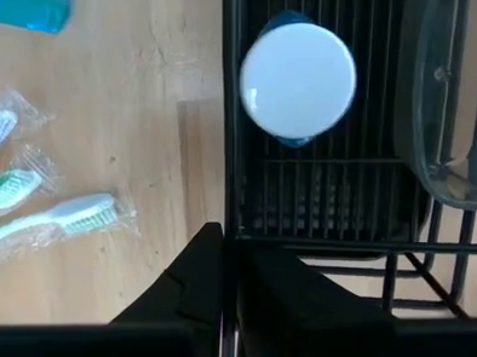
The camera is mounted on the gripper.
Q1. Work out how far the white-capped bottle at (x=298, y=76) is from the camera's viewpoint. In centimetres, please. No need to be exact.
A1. approximately 8 centimeters

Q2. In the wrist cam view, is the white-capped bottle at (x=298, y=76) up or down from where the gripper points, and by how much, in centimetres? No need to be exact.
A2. 5 centimeters up

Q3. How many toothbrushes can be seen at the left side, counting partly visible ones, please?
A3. Three toothbrushes

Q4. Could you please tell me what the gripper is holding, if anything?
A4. Nothing

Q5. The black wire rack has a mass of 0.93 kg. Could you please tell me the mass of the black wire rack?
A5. The black wire rack has a mass of 0.93 kg.

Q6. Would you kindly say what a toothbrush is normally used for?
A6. It is normally used for cleaning teeth.

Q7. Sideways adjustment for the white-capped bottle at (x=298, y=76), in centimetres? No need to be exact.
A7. 1 centimeter to the right

